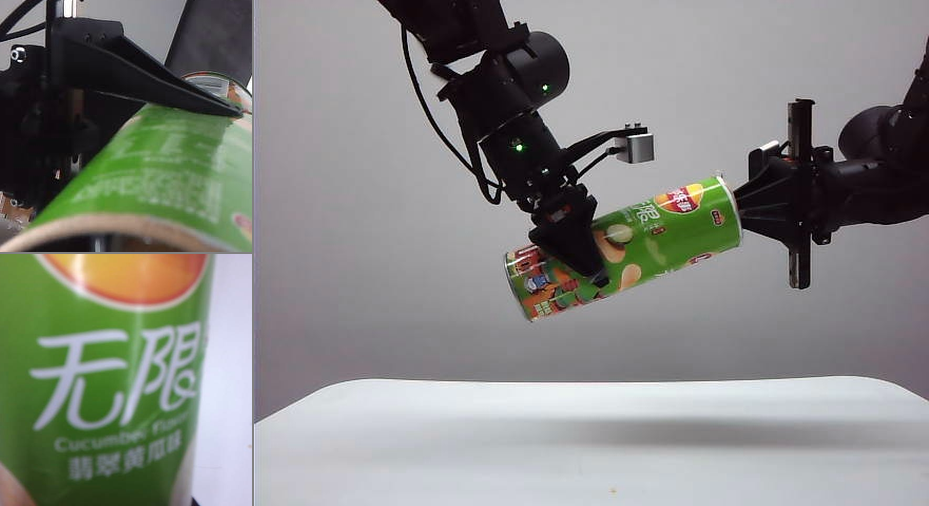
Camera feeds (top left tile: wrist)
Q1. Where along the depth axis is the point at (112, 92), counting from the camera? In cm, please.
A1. 17.8 centimeters

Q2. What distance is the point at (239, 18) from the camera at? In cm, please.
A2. 232.0 centimeters

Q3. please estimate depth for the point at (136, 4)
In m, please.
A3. 2.968 meters

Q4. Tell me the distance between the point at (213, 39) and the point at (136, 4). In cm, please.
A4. 64.5 centimeters

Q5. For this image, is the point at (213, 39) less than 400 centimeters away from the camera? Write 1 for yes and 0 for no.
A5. 1

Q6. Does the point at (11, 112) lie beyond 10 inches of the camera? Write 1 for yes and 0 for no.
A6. 0

